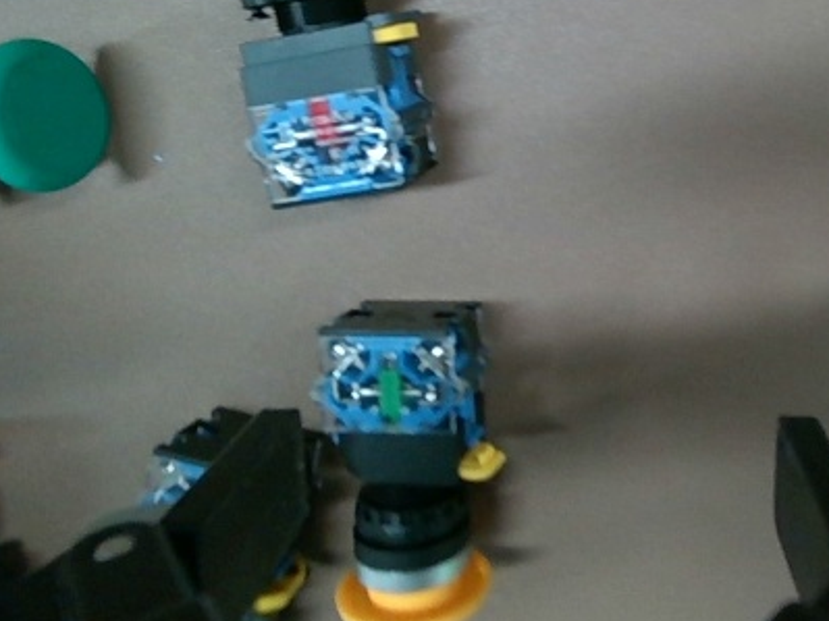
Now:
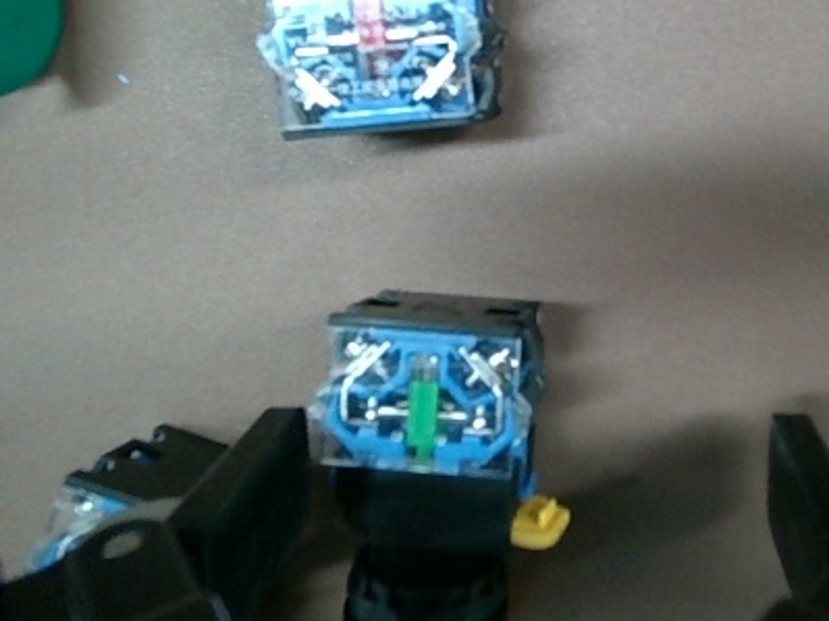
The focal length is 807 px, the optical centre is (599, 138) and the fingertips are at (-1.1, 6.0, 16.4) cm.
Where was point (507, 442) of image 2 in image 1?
[449, 410]
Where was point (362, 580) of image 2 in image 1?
[362, 508]
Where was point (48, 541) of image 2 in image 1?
[147, 492]
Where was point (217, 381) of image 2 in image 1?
[253, 372]
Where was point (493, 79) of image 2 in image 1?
[420, 150]
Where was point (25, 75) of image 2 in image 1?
[89, 167]
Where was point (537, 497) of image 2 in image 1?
[480, 443]
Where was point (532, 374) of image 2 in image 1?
[474, 356]
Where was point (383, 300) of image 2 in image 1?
[362, 310]
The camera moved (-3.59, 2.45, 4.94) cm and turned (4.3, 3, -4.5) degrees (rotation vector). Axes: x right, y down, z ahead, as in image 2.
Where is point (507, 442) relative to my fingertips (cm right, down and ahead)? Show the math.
In image 1: (449, 410)
Lens distortion: small
With the camera's turn undone = (449, 410) rotated by (-4.3, -3, 4.5) degrees = (376, 468)
Shift in x = 376 − 507 = -131 px
Pixels from centre = 376 − 599 = -223 px
Depth = (focal length × move right − pixels from centre × move ahead) ÷ shift = (807 × (-3.59) − (-223) × 4.94) ÷ (-131) = (-2897.13 − (-1101.62)) ÷ (-131) = -1795.51 ÷ (-131) = 13.7 cm
Right of the camera = (x − centre x) × depth ÷ focal length = (507 − 599) × 13.7 ÷ 807 = -1.6 cm
Down from the camera = (y − centre y) × depth ÷ focal length = (442 − 138) × 13.7 ÷ 807 = 5.2 cm
From the fingertips = (right, down, depth) − fingertips = (-1.6, 5.2, 13.7) − (-1.1, 6.0, 16.4) = (-0.5, -0.8, -2.7) cm
If I closed now, would that point be between the fingertips? maybe
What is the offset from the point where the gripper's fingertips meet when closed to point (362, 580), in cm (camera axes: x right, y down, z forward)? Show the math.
In image 1: (362, 508)
Lens distortion: small
With the camera's turn undone = (362, 508) rotated by (-4.3, -3, 4.5) degrees = (273, 569)
Shift in x = 273 − 362 = -89 px
Pixels from centre = 273 − 599 = -326 px
Depth = (focal length × move right − pixels from centre × move ahead) ÷ shift = (807 × (-3.59) − (-326) × 4.94) ÷ (-89) = (-2897.13 − (-1610.44)) ÷ (-89) = -1286.69 ÷ (-89) = 14.5 cm
Right of the camera = (x − centre x) × depth ÷ focal length = (362 − 599) × 14.5 ÷ 807 = -4.3 cm
Down from the camera = (y − centre y) × depth ÷ focal length = (580 − 138) × 14.5 ÷ 807 = 7.9 cm
From the fingertips = (right, down, depth) − fingertips = (-4.3, 7.9, 14.5) − (-1.1, 6.0, 16.4) = (-3.2, 1.9, -1.9) cm
If I closed now, would that point be between the fingertips? no
